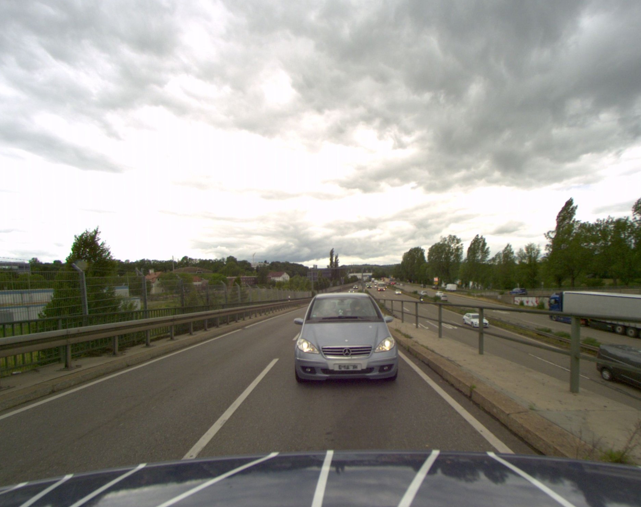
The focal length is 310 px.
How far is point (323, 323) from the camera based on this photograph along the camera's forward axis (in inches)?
261

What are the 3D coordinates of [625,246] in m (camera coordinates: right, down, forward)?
(44.67, -0.85, 44.92)

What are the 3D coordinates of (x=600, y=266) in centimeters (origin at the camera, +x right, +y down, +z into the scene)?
(4212, 209, 4585)

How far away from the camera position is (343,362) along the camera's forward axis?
15.6 ft

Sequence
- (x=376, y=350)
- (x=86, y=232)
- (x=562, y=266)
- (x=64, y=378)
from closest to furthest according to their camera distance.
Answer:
(x=376, y=350), (x=64, y=378), (x=86, y=232), (x=562, y=266)

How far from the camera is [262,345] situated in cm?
1013

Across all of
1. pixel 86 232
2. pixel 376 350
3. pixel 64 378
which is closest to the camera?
pixel 376 350

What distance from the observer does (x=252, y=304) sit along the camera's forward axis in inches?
866

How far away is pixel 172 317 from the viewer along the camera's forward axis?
37.7ft

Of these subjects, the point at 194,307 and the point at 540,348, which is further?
the point at 540,348

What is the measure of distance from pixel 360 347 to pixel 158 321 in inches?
336

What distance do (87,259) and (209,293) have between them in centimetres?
538

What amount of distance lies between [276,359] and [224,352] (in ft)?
6.70

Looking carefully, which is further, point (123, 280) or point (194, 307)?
point (194, 307)

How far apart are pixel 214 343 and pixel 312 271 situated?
59581mm

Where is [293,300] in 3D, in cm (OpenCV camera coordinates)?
(-310, 551, 3520)

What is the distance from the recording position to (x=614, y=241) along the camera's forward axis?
4480 cm

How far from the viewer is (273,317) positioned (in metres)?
22.5

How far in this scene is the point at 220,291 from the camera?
16.9 meters

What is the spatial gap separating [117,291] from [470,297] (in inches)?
3163

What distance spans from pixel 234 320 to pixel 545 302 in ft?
176

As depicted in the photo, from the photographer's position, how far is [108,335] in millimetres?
7214

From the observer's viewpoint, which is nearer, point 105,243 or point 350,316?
point 350,316
